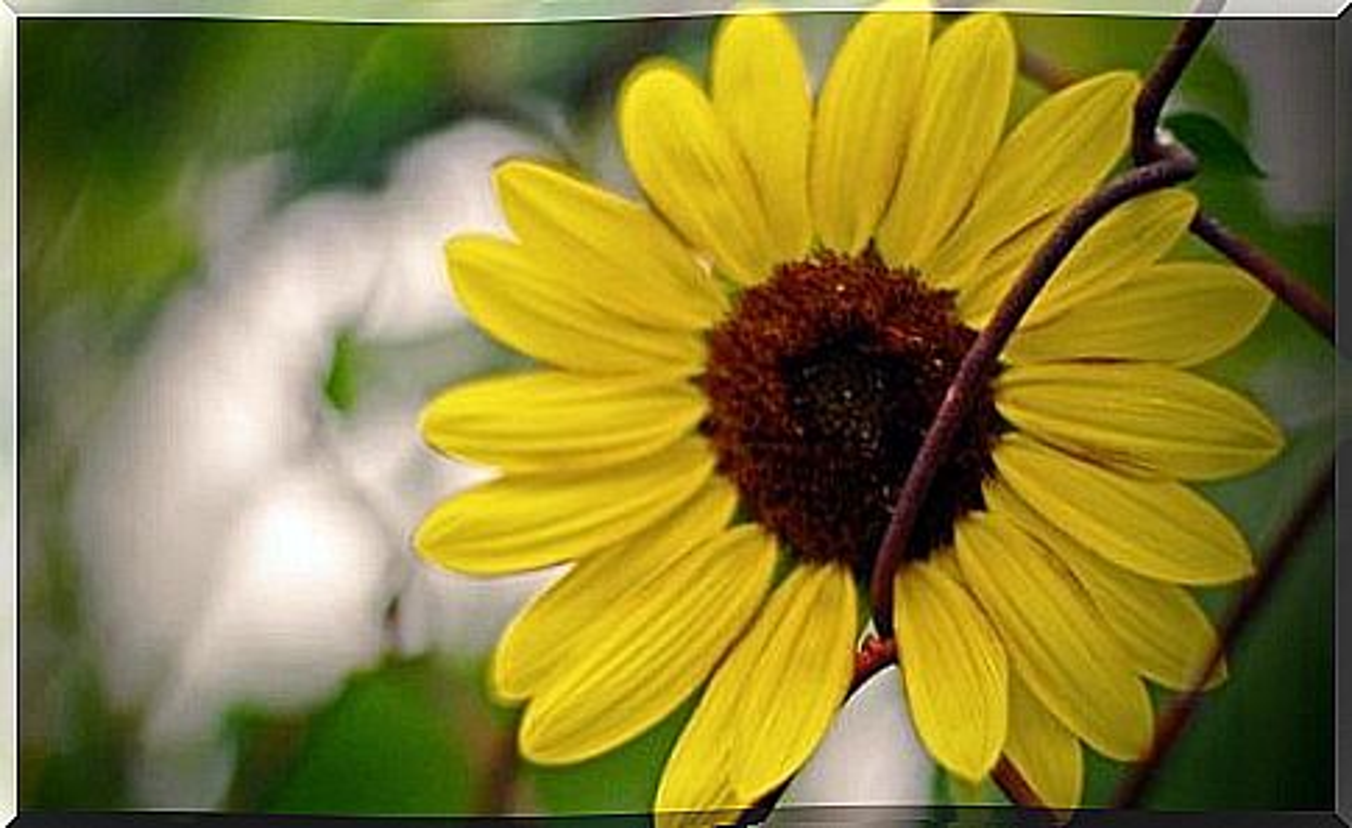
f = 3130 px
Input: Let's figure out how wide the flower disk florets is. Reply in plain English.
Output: The true width of the flower disk florets is 29 millimeters.
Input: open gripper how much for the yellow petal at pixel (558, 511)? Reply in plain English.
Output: From the image, the width of the yellow petal at pixel (558, 511) is estimated at 9 millimeters.
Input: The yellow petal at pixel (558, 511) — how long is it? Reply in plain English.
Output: Measured along its longest side, the yellow petal at pixel (558, 511) is about 30 millimeters.
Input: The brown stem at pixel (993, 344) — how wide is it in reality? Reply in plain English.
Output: The real-world width of the brown stem at pixel (993, 344) is close to 3 millimeters.
